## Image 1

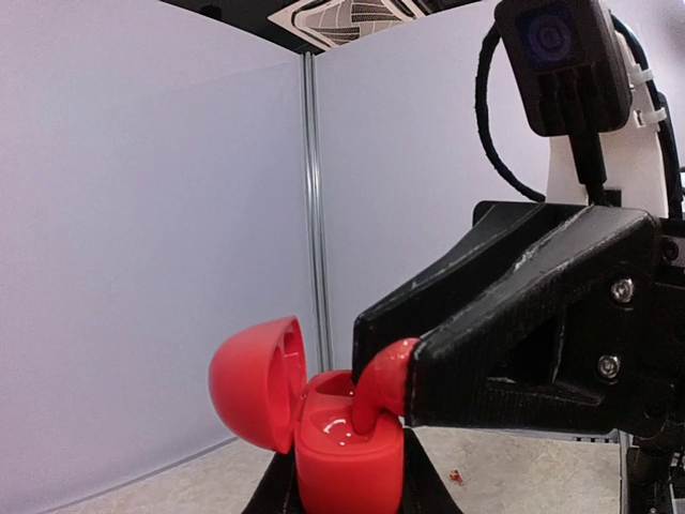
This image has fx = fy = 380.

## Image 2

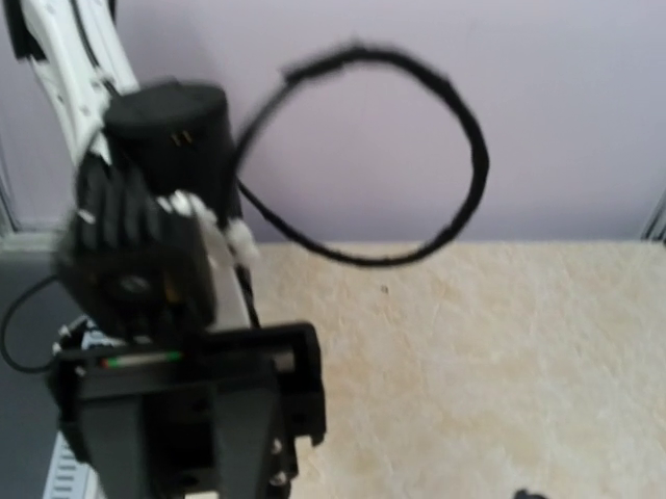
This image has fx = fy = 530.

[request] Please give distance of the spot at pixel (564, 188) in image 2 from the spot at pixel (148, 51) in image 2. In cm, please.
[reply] ~61.0 cm
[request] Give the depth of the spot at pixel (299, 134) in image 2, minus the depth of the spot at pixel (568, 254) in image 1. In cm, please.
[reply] 58.7 cm
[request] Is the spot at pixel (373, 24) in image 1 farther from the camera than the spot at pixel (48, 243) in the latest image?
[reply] yes
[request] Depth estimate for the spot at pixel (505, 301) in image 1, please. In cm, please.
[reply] ~6.8 cm
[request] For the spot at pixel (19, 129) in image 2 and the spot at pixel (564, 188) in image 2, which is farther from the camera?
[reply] the spot at pixel (564, 188) in image 2
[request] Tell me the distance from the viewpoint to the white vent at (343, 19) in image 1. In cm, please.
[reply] ~243.3 cm
